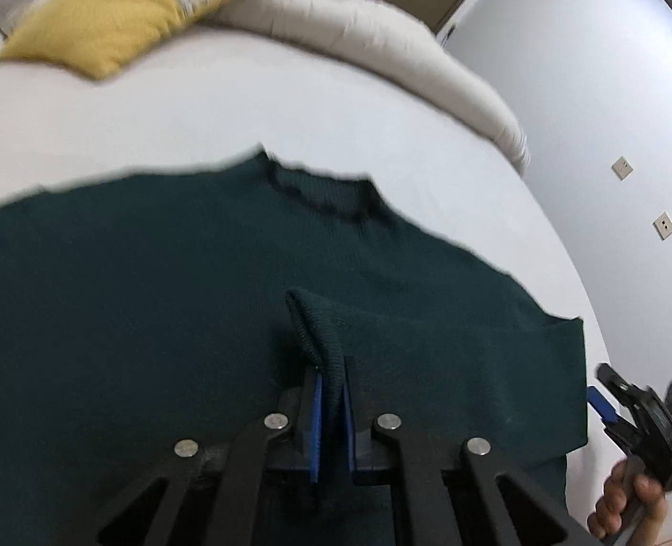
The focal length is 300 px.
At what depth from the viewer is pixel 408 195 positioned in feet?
0.883

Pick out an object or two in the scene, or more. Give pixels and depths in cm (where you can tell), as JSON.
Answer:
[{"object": "white bed", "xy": [233, 115], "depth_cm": 22.7}, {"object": "rolled duvet", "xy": [376, 38], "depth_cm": 43.9}, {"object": "dark green sweater", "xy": [137, 292], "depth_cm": 10.8}, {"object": "yellow pillow", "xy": [128, 15]}]

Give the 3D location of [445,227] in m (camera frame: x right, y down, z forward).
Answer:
(0.106, -0.044, 0.269)

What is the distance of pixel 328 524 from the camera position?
0.084 meters

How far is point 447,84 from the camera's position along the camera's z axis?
520mm

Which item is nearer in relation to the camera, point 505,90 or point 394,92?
point 394,92

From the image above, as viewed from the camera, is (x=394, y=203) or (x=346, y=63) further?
(x=346, y=63)

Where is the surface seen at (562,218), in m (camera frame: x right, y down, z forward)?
(1.049, -0.264, 1.042)

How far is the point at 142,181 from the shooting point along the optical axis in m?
0.142

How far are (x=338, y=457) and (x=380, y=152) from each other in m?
0.287

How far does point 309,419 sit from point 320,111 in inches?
12.42

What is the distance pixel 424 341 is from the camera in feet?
0.508

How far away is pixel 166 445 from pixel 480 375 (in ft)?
0.562

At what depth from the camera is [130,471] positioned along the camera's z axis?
0.223 ft

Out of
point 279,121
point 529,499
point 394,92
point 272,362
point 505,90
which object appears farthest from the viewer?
point 505,90

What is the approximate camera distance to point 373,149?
0.293 metres

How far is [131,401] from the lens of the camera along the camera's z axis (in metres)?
0.084

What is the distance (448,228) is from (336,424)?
230 mm
